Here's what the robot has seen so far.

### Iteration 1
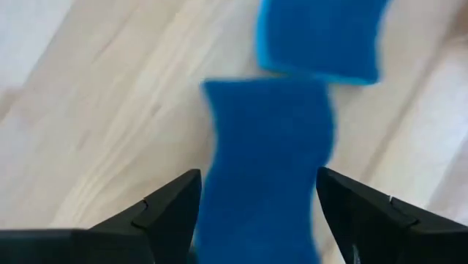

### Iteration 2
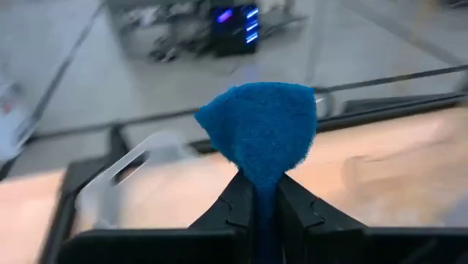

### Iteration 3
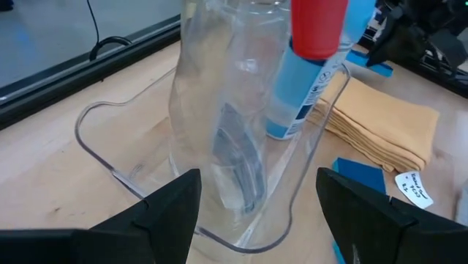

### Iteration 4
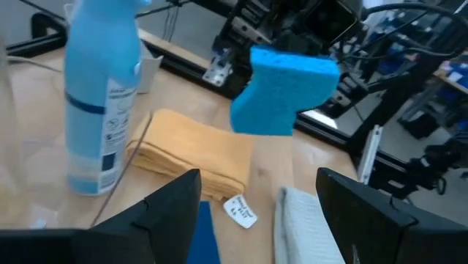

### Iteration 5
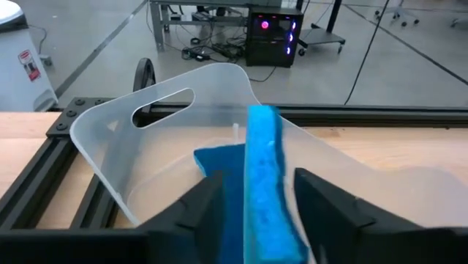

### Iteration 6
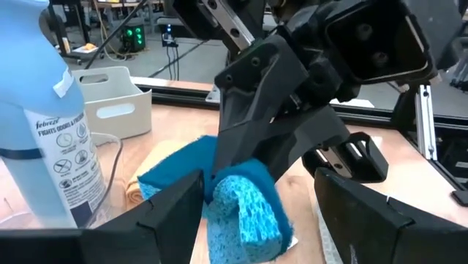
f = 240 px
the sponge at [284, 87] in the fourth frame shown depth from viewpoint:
19 centimeters
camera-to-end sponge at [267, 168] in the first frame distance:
13 centimeters
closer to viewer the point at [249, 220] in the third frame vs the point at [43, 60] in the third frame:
The point at [249, 220] in the third frame
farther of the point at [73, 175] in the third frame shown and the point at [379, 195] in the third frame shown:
The point at [73, 175] in the third frame shown
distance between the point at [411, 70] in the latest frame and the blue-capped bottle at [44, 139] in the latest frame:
23 centimeters
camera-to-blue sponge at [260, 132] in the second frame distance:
9 centimeters
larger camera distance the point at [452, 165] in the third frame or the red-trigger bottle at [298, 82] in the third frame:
The point at [452, 165] in the third frame
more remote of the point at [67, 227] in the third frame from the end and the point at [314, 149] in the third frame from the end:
The point at [314, 149] in the third frame from the end
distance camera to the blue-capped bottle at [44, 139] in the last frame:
16 centimeters
